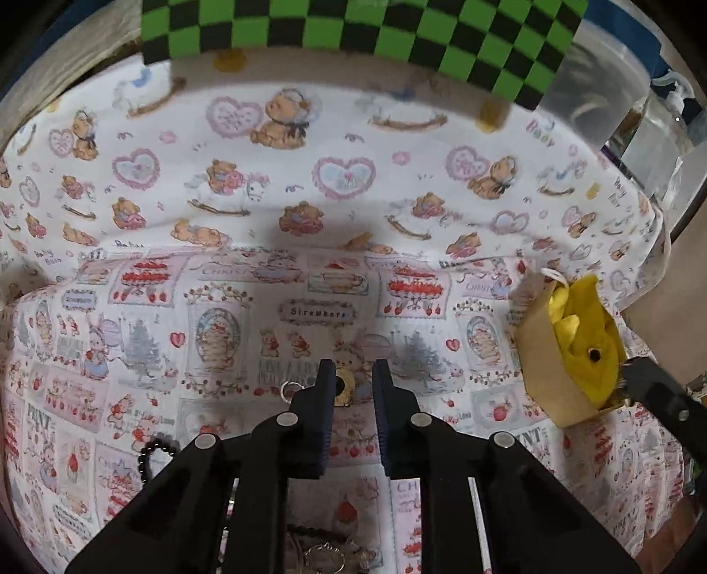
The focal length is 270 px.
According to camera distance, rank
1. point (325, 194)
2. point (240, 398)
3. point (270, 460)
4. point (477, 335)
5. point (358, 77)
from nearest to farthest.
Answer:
1. point (270, 460)
2. point (358, 77)
3. point (240, 398)
4. point (325, 194)
5. point (477, 335)

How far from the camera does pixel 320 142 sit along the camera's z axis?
0.413ft

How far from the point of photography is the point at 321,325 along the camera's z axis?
6.18 inches

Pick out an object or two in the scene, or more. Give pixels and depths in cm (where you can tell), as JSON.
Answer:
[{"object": "small silver ring", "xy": [288, 390]}, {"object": "box", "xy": [546, 353], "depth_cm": 15.1}, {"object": "black bead bracelet", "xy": [153, 455]}]

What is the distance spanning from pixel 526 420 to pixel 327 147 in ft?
0.71

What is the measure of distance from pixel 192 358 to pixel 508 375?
20.8cm

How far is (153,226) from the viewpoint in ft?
0.51

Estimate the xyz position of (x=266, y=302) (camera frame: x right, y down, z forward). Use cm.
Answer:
(-4.9, 0.3, 14.8)

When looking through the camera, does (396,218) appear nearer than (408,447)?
No

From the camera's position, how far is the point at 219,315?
143 mm

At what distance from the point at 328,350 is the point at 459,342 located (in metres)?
0.09

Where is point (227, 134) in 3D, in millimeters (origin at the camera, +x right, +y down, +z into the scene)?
(-66, -85, 112)

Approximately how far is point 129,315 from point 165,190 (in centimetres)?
8.2

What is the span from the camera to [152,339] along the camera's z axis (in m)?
0.13

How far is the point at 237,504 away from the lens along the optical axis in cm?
4.5

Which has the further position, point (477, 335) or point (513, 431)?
point (477, 335)

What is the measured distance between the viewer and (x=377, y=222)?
0.18 metres

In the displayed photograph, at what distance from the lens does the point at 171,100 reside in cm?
8.4
